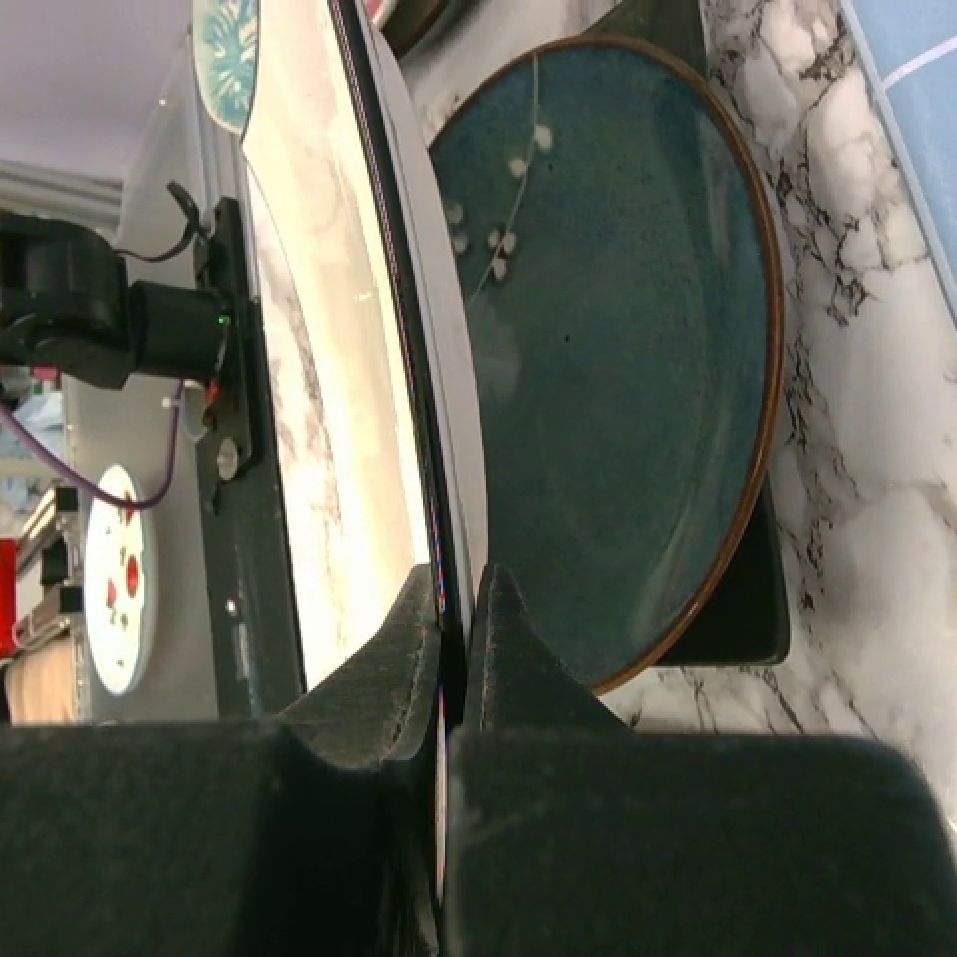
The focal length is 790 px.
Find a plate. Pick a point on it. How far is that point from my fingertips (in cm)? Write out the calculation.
Where the fingertips would meet: at (467, 586), depth ≈ 14.9 cm
Plate: at (617, 240), depth ≈ 24.1 cm
Ahead = object depth − fingertip depth = 24.1 − 14.9 = 9.2 cm
Right of the fingertips ≈ 4.2 cm
Down from the fingertips ≈ -9.4 cm
Total distance = √(ahead² + right² + down²) = √(9.2² + 4.2² + (-9.4)²) = 13.8 cm
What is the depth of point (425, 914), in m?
0.071
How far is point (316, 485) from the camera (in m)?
0.450
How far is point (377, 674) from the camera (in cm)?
9.3
